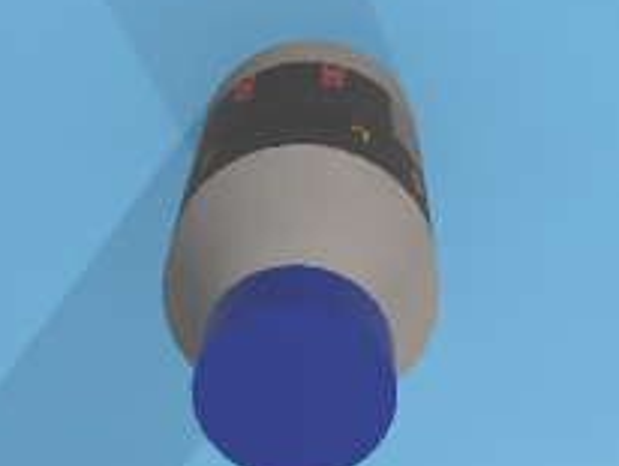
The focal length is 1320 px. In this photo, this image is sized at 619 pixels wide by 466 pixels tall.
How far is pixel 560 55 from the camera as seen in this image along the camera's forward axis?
27.8cm

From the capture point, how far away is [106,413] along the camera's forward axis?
31.5 centimetres

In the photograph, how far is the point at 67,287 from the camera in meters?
0.301

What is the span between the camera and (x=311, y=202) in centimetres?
20.6

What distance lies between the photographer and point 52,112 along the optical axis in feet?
0.934

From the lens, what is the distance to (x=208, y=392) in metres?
0.191

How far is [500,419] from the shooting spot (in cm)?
31.3

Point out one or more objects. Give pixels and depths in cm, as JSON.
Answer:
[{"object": "bottle", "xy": [301, 263], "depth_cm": 19.9}]
